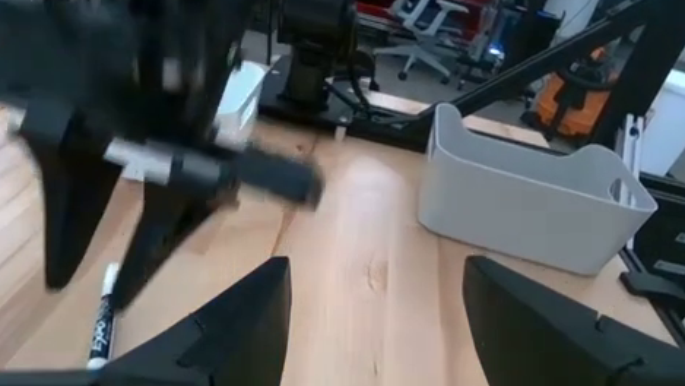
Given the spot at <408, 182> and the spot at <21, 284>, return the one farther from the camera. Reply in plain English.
The spot at <408, 182> is more distant.
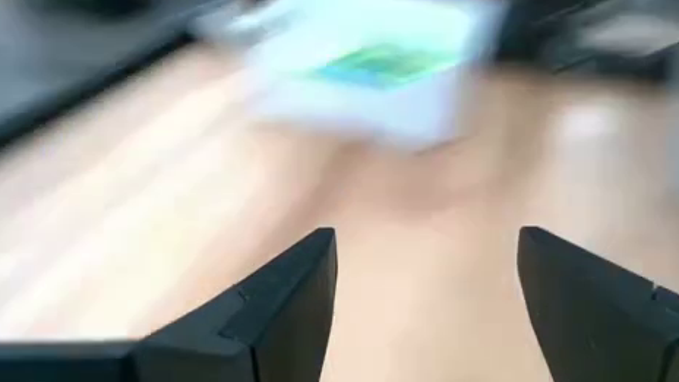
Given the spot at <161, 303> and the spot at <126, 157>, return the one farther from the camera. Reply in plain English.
The spot at <126, 157> is more distant.
